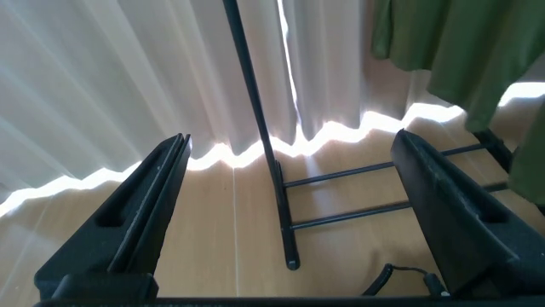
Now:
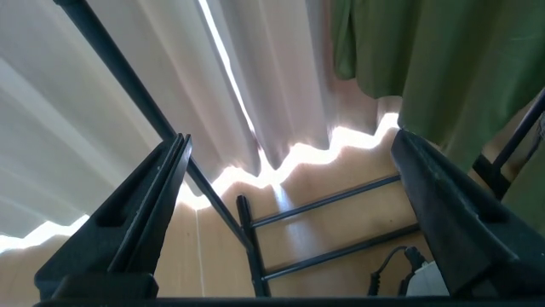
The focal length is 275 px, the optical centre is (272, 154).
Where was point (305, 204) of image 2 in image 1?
[332, 172]
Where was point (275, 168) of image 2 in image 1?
[308, 139]
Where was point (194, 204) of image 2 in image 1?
[232, 162]
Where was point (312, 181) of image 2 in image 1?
[340, 155]
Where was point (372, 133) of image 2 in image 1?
[400, 118]
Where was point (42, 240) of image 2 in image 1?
[95, 185]
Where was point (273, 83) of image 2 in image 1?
[320, 57]
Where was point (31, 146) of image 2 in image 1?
[115, 88]
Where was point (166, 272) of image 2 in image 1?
[203, 218]
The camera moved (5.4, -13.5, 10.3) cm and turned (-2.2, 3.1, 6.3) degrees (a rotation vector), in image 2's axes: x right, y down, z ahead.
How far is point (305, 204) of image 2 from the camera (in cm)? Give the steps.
Match in image 1: (332, 172)
Lens distortion: small
Without the rotation = (332, 172) rotated by (2.2, -3.1, -6.3) degrees = (318, 156)
Shift in y = 156 - 204 = -48 px
Pixels from centre = 156 - 154 = 2 px
Depth = (focal length · move down - pixels from centre · move ahead) / shift = (275 · (-13.5) - 2 · 10.3) / (-48) = (-3712.5 - 20.6) / (-48) = -3733.1 / (-48) = 77.8 cm
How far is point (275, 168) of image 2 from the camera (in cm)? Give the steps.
Match in image 1: (308, 139)
Lens distortion: small
Without the rotation = (308, 139) rotated by (2.2, -3.1, -6.3) degrees = (291, 125)
Shift in y = 125 - 168 = -43 px
Pixels from centre = 125 - 154 = -29 px
Depth = (focal length · move down - pixels from centre · move ahead) / shift = (275 · (-13.5) - (-29) · 10.3) / (-43) = (-3712.5 - (-298.7)) / (-43) = -3413.8 / (-43) = 79.4 cm
